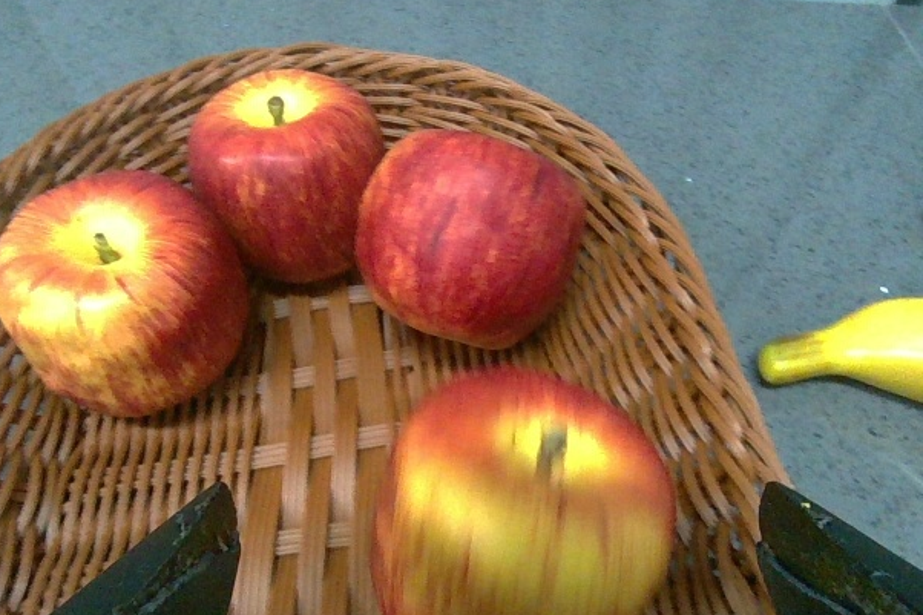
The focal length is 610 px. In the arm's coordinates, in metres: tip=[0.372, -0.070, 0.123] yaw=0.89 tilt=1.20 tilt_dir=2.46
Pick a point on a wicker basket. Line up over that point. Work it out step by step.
Wicker basket: pixel (52, 485)
Spot straight below the gripper: (479, 521)
Gap right in the picture ≈ -0.129 m
Gap up in the picture ≈ 0.043 m
Picture right, in the arm's axes = (cos(yaw), sin(yaw)) = (cos(0.89), sin(0.89)) = (0.629, 0.777)
Picture up, in the arm's axes = (-sin(yaw), cos(yaw)) = (-0.777, 0.629)
Move = gap right × picture right + gap up × picture up = -0.129 × (0.629, 0.777) + 0.043 × (-0.777, 0.629) = (-0.115, -0.073) m
Goal = tip + move = (0.372, -0.070) + (-0.115, -0.073) = (0.257, -0.143) m
Distance to move = √((-0.115)² + (-0.073)²) = 0.136 m
Lined up before the move (within 0.02 m)? 0.136 ≥ 0.02, so no
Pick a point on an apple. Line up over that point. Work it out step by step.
Apple: pixel (117, 281)
Spot straight below the gripper: (479, 521)
Gap right in the picture ≈ -0.094 m
Gap up in the picture ≈ 0.072 m
Picture right, in the arm's axes = (cos(yaw), sin(yaw)) = (cos(0.89), sin(0.89)) = (0.629, 0.777)
Picture up, in the arm's axes = (-sin(yaw), cos(yaw)) = (-0.777, 0.629)
Move = gap right × picture right + gap up × picture up = -0.094 × (0.629, 0.777) + 0.072 × (-0.777, 0.629) = (-0.115, -0.028) m
Goal = tip + move = (0.372, -0.070) + (-0.115, -0.028) = (0.257, -0.098) m
Distance to move = √((-0.115)² + (-0.028)²) = 0.118 m
Lined up before the move (within 0.02 m)? 0.118 ≥ 0.02, so no
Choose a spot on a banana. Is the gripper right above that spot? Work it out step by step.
Banana: pixel (873, 347)
Spot straight below the gripper: (479, 521)
Gap right in the picture ≈ 0.153 m
Gap up in the picture ≈ 0.098 m
Picture right, in the arm's axes = (cos(yaw), sin(yaw)) = (cos(0.89), sin(0.89)) = (0.629, 0.777)
Picture up, in the arm's axes = (-sin(yaw), cos(yaw)) = (-0.777, 0.629)
Move = gap right × picture right + gap up × picture up = 0.153 × (0.629, 0.777) + 0.098 × (-0.777, 0.629) = (0.020, 0.181) m
Goal = tip + move = (0.372, -0.070) + (0.020, 0.181) = (0.392, 0.111) m
Distance to move = √(0.020² + 0.181²) = 0.182 m
Lined up (within 0.02 m)? 0.182 ≥ 0.02, so no
